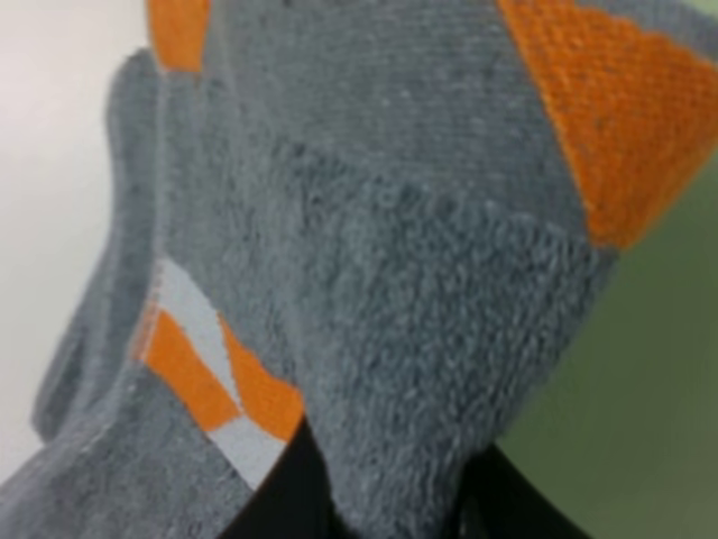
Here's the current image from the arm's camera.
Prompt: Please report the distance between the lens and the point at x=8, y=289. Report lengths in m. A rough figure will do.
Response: I'd estimate 0.24m.

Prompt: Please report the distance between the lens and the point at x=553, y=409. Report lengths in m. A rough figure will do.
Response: I'd estimate 0.22m.

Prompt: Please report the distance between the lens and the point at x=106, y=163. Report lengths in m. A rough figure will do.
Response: I'd estimate 0.23m.

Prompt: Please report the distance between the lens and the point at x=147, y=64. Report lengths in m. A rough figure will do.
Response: I'd estimate 0.22m.

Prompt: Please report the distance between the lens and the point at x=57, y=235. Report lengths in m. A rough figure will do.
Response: I'd estimate 0.23m.

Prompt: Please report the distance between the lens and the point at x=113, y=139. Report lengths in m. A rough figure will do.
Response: I'd estimate 0.22m.

